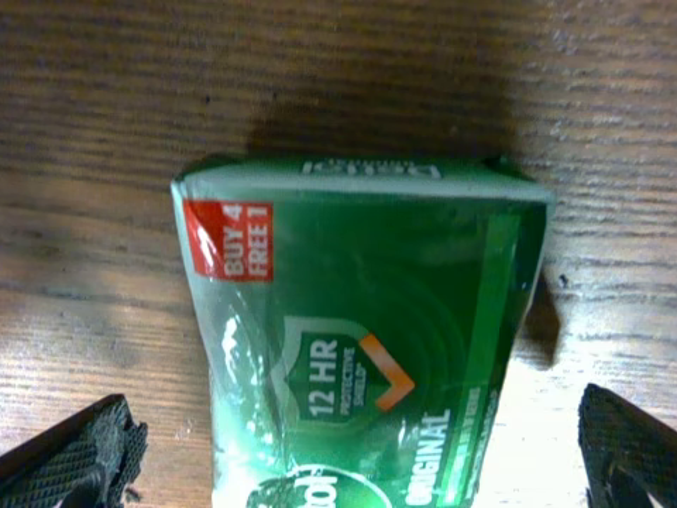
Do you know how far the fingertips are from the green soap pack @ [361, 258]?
4.6 centimetres in a straight line.
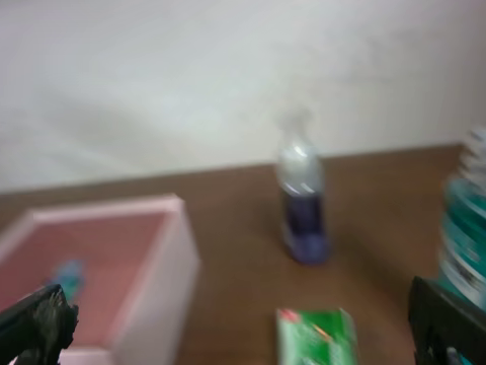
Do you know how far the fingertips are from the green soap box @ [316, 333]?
19.1 centimetres in a straight line.
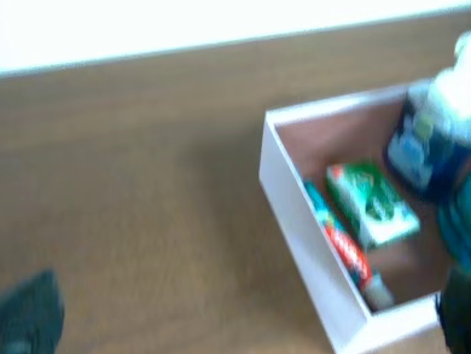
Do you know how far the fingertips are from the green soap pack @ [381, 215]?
29.2 centimetres in a straight line.
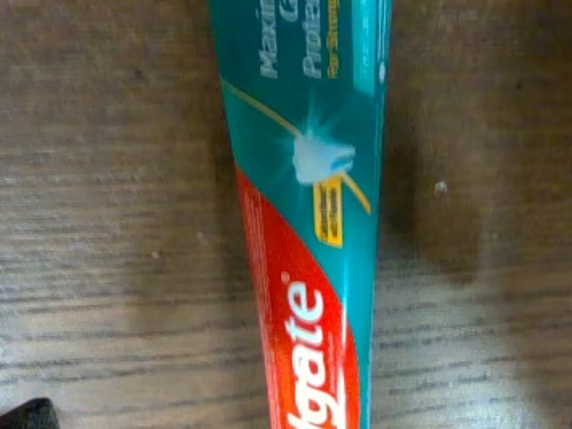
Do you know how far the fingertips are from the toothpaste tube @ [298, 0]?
7.1 centimetres in a straight line.
